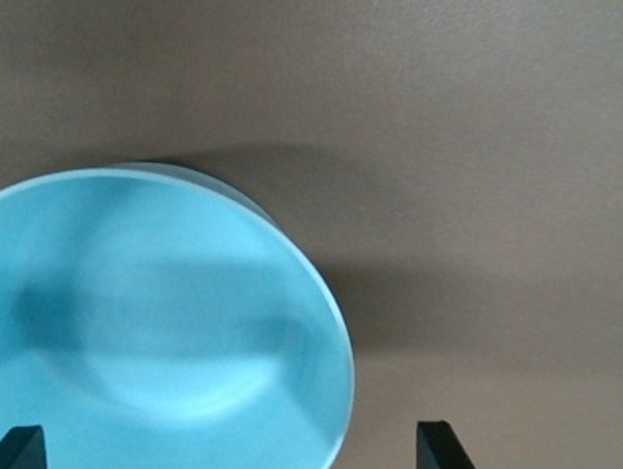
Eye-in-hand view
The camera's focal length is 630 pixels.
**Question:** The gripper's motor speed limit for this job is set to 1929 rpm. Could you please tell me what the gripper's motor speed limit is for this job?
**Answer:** The gripper's motor speed limit is 1929 rpm.

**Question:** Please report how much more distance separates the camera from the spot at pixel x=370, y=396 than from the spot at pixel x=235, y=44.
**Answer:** 47 millimeters.

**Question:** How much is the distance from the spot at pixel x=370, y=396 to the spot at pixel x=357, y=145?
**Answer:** 90 millimeters.

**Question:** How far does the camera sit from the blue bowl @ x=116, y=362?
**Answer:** 210 millimeters.

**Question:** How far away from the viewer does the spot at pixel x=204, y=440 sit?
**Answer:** 211 millimeters.

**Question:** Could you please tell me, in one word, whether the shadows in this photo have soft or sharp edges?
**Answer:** Soft

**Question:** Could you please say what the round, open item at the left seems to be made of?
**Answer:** It seems to be made of smooth plastic.

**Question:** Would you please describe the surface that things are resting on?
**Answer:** A plain, brownish-grey flat surface

